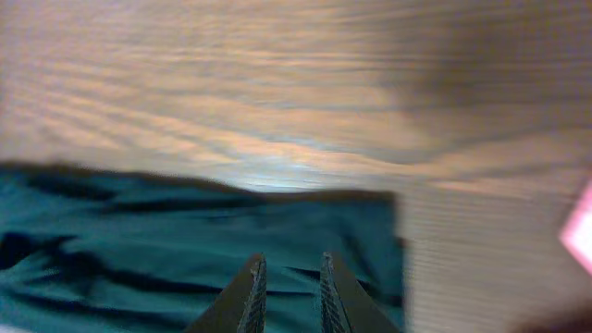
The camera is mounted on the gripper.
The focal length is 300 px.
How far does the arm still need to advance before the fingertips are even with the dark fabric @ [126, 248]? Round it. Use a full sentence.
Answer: Depth-wise, along the approach, the dark fabric @ [126, 248] lies in front of the fingers by 14 centimeters.
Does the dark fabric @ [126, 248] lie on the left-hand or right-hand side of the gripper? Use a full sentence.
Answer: The dark fabric @ [126, 248] is positioned to the gripper's left.
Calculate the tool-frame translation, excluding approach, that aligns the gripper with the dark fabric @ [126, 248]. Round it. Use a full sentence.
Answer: In the tool frame, pointing the fingers straight at the dark fabric @ [126, 248] calls for a shift of 15 centimeters to the left and 11 centimeters down.
